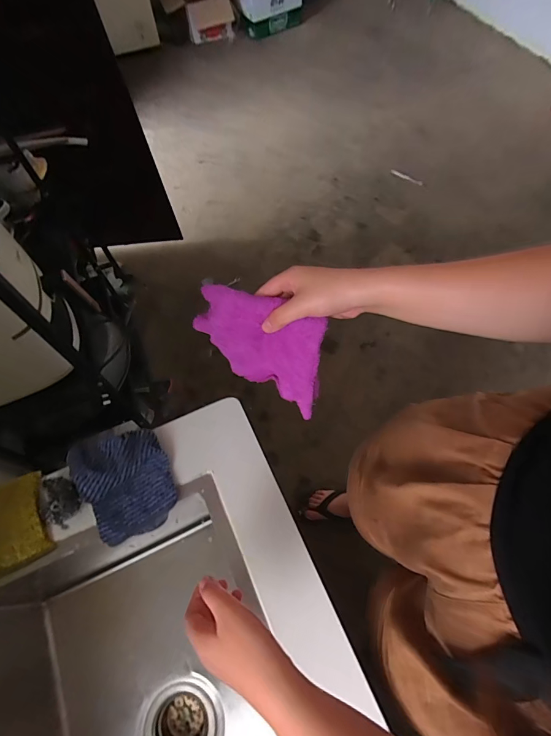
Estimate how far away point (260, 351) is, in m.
0.448
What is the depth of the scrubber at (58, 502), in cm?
51.6
